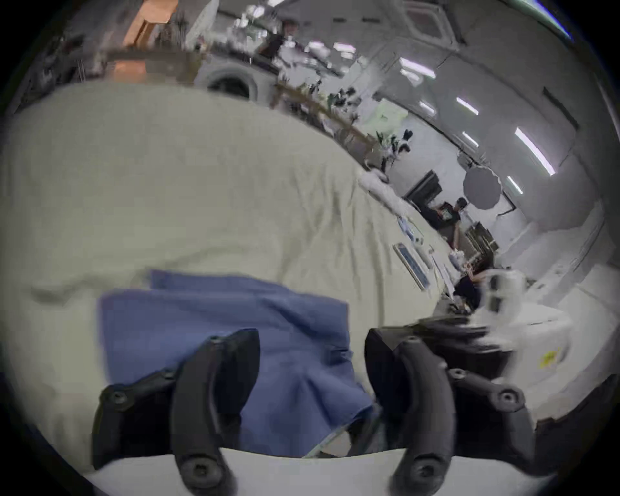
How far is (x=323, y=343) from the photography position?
19.4 centimetres

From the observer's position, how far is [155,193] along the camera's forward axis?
0.172 metres

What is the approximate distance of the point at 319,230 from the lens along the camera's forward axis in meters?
0.332

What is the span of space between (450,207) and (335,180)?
10.601ft

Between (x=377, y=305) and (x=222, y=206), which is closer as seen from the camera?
(x=222, y=206)

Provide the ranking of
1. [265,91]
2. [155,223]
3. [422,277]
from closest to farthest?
[155,223], [422,277], [265,91]

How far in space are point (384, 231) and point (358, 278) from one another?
0.863ft

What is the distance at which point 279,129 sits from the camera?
0.595 meters

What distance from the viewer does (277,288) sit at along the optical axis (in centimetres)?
20.3

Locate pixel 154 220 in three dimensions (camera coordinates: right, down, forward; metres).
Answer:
(-0.175, -0.031, 0.157)

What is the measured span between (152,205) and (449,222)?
3649 mm

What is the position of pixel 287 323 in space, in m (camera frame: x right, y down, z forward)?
(-0.024, 0.080, 0.186)

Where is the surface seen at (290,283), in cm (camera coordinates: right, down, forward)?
(-2.5, 4.4, 22.7)

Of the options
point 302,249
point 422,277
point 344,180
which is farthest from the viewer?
point 344,180

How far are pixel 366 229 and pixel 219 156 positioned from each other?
1.205 feet

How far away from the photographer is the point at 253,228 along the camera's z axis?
0.244 meters

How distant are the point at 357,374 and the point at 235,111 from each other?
775 millimetres

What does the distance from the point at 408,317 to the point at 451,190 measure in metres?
7.583

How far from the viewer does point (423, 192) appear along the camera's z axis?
514.5 cm

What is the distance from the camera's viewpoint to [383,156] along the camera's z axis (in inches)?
148.56

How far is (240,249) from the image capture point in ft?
0.696

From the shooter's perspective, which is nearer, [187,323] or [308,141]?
[187,323]
